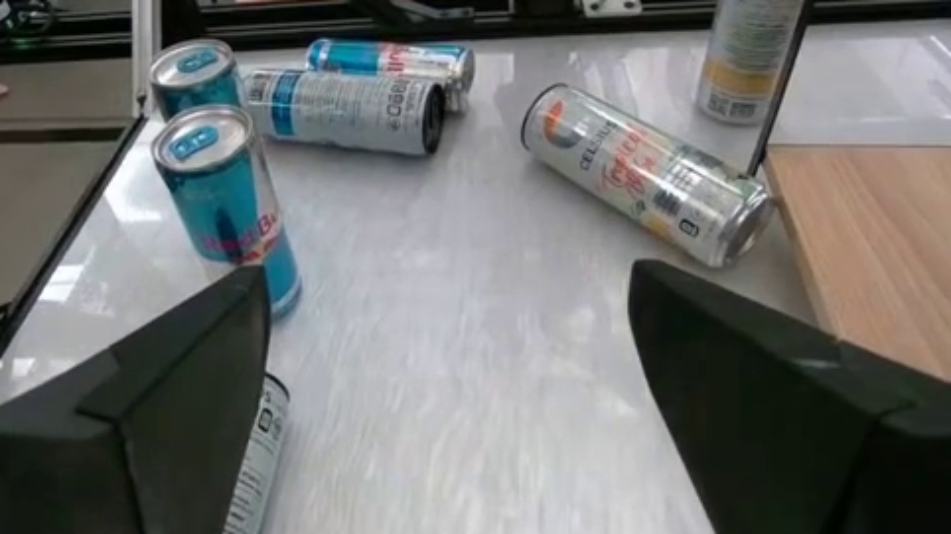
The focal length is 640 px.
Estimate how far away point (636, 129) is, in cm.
40.4
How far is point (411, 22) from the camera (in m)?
0.617
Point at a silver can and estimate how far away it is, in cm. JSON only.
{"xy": [695, 201], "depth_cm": 36.4}
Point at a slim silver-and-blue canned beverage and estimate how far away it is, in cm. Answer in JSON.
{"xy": [196, 79], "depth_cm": 36.7}
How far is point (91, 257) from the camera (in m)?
0.465
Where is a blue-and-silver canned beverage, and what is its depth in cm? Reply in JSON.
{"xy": [208, 146], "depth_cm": 32.0}
